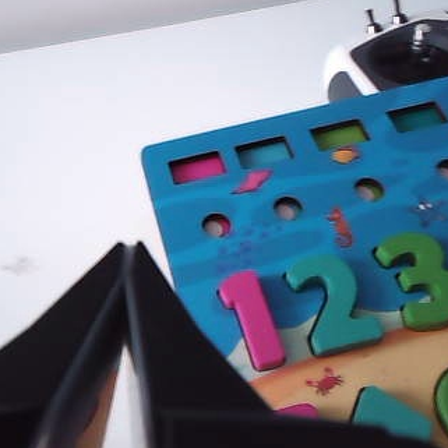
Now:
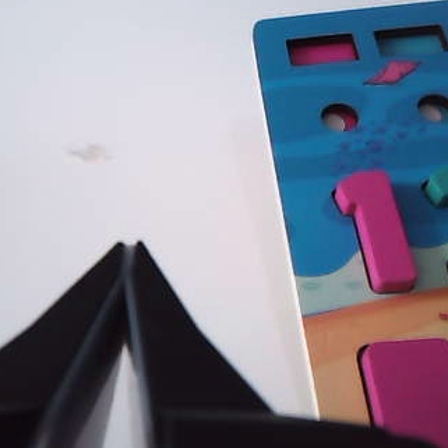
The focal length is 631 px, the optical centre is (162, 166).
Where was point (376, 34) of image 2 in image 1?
[236, 149]
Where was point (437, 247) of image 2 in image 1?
[299, 326]
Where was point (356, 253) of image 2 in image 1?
[240, 340]
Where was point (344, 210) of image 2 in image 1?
[227, 304]
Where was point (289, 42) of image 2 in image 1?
[171, 163]
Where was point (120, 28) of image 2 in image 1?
[26, 138]
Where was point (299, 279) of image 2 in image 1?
hidden
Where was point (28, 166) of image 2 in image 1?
out of view
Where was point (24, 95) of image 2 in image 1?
out of view
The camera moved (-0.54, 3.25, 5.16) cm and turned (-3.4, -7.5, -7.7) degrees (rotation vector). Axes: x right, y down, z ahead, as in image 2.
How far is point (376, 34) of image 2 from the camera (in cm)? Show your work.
Match in image 1: (236, 149)
Lens distortion: small
Without the rotation = (236, 149) rotated by (3.4, 7.5, 7.7) degrees = (326, 127)
Disparity in y = 127 − 34 = 93 px
Pixels from centre = 127 − 166 = -39 px
Depth = (focal length × move down − pixels from centre × move ahead) ÷ disparity = (631 × 3.25 − (-39) × 5.16) ÷ 93 = (2050.75 − (-201.24)) ÷ 93 = 2251.99 ÷ 93 = 24.2 cm
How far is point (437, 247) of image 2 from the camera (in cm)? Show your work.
Match in image 1: (299, 326)
Lens distortion: small
Without the rotation = (299, 326) rotated by (3.4, 7.5, 7.7) degrees = (365, 314)
Disparity in x = 365 − 437 = -72 px
Pixels from centre = 365 − 162 = 203 px
Depth = (focal length × move right − pixels from centre × move ahead) ÷ disparity = (631 × (-0.54) − 203 × 5.16) ÷ (-72) = (-340.74 − 1047.48) ÷ (-72) = -1388.22 ÷ (-72) = 19.3 cm
